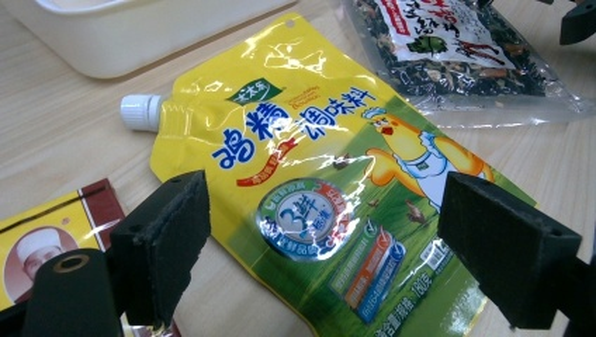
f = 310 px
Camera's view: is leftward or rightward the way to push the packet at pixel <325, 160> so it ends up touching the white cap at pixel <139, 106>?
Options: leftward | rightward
leftward
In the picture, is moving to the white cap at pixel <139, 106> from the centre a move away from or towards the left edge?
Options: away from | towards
towards
